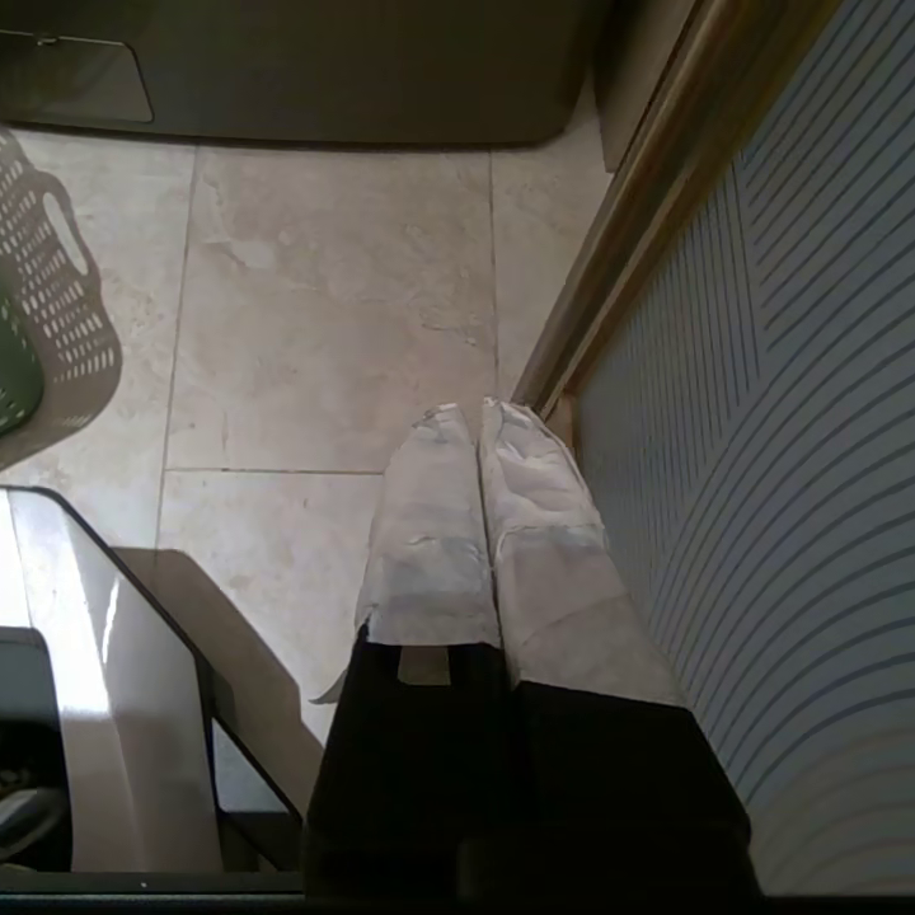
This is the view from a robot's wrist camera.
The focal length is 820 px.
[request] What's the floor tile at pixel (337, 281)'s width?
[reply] ~321 mm
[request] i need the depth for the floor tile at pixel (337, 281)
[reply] ~863 mm
